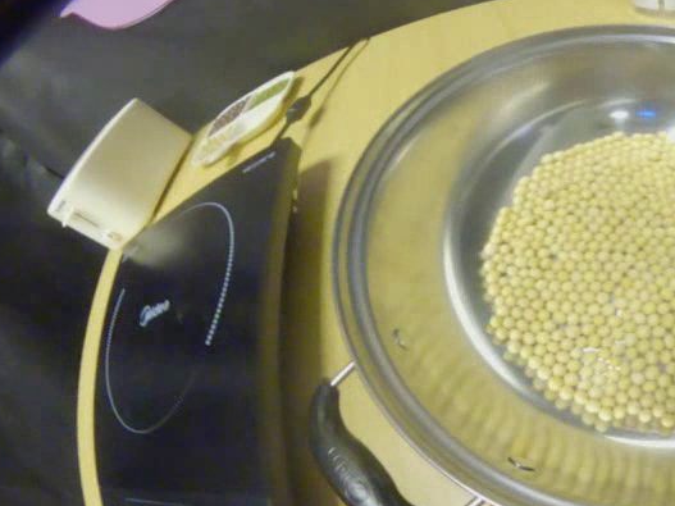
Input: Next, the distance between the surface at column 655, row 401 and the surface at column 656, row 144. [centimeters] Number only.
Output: 17.2
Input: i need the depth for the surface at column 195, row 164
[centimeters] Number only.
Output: 57.0
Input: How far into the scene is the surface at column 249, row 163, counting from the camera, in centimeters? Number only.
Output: 35.2
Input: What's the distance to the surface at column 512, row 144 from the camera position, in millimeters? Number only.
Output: 230
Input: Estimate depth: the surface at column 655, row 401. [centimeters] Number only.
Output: 12.3
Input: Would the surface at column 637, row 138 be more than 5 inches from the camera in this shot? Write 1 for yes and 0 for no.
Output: 1
